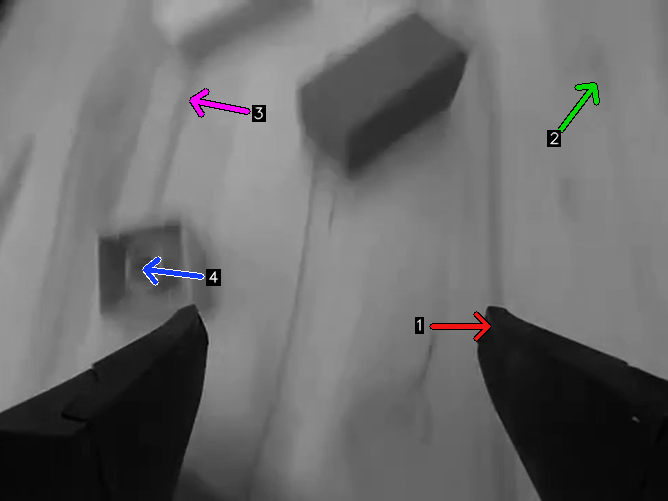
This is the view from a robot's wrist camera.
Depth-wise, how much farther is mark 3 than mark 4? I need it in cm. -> 5 centimeters
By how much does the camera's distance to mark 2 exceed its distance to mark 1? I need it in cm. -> 9 centimeters
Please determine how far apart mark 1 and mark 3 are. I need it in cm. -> 16 centimeters
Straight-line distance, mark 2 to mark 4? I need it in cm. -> 19 centimeters
